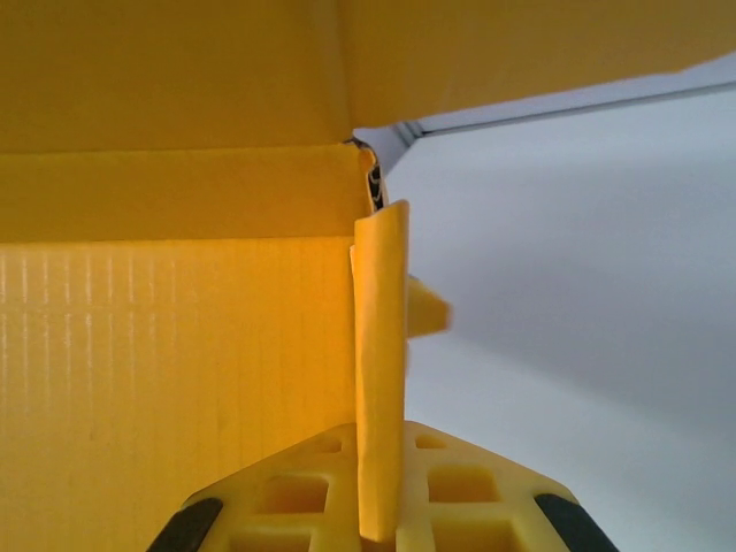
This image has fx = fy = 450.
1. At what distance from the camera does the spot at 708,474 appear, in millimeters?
220 millimeters
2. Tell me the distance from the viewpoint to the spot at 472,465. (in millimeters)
72 millimeters
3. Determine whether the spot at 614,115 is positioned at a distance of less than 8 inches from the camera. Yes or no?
no
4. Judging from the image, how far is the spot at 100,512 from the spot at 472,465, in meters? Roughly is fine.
0.10 meters
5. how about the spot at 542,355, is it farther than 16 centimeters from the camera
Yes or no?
yes
